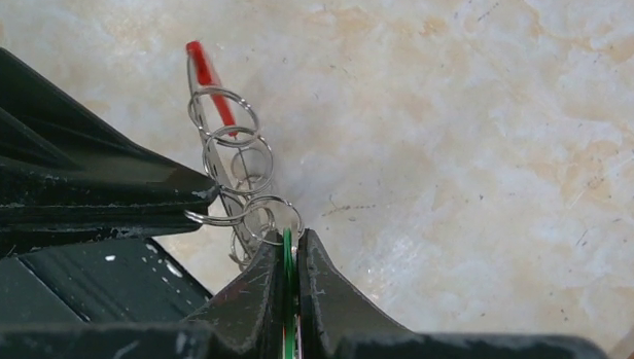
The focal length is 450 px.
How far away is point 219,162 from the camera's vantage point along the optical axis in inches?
10.49

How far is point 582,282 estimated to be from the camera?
271 millimetres

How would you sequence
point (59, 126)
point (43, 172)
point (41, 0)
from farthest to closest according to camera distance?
point (41, 0)
point (59, 126)
point (43, 172)

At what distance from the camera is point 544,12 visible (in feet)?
0.863

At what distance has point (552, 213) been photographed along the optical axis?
0.883 feet

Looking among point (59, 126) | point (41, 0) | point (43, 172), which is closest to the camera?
point (43, 172)

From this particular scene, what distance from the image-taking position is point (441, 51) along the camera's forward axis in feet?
0.867

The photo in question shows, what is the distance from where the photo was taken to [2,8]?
0.860ft

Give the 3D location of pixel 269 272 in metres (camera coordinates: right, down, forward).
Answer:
(-0.011, 0.021, 0.103)

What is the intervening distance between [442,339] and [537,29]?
279 mm

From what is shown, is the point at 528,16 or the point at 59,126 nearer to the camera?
the point at 59,126

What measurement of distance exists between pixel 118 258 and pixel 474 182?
22.1 cm

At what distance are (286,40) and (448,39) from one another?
96 mm

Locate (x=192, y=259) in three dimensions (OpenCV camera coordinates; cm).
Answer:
(-7.6, 4.9, 27.2)

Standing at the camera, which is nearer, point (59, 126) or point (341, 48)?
point (59, 126)

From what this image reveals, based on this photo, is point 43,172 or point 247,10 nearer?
point 43,172

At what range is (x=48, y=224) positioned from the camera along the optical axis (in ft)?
0.333

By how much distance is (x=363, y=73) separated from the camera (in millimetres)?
265

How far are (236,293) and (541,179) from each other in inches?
9.23

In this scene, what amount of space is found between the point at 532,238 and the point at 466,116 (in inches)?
3.29

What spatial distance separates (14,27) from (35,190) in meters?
0.228

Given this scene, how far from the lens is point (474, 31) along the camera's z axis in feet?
0.865

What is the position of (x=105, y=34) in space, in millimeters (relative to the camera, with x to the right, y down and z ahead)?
(-128, -87, 263)
